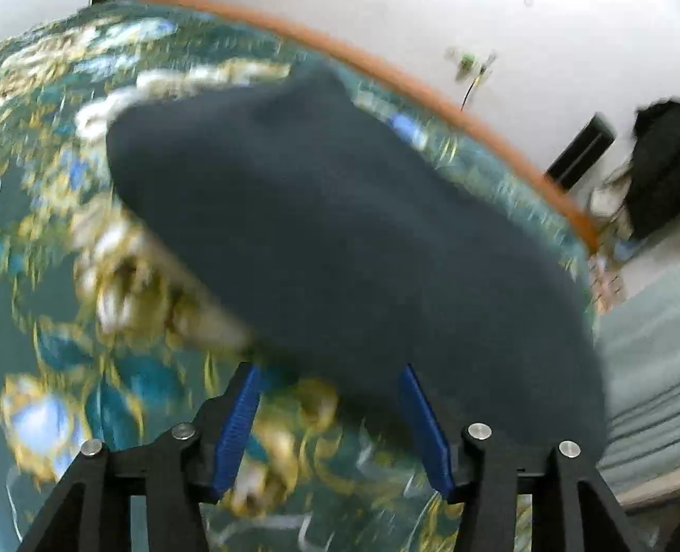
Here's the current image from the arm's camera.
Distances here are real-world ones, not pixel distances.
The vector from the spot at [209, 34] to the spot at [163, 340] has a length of sixty-one centimetres.
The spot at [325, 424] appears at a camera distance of twenty centimetres.
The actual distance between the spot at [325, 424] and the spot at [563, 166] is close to one hundred fifty-eight centimetres.
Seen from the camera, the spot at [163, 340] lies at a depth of nineteen centimetres.
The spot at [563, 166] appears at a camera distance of one hundred nineteen centimetres.
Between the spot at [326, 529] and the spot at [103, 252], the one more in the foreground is the spot at [326, 529].
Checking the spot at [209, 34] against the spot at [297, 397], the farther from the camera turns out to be the spot at [209, 34].
